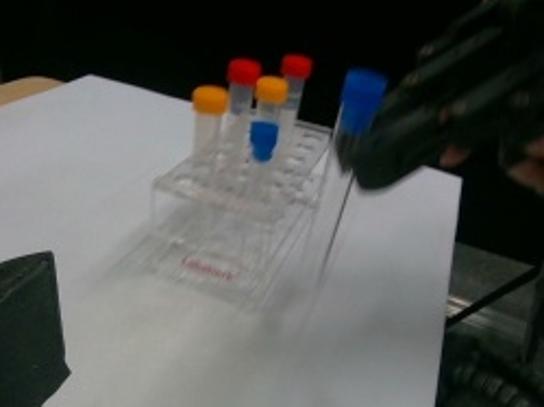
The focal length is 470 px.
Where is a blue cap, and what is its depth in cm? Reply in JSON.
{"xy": [364, 83], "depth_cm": 19.6}
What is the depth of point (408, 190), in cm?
48.3
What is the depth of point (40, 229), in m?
0.36
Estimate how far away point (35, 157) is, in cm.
44.5
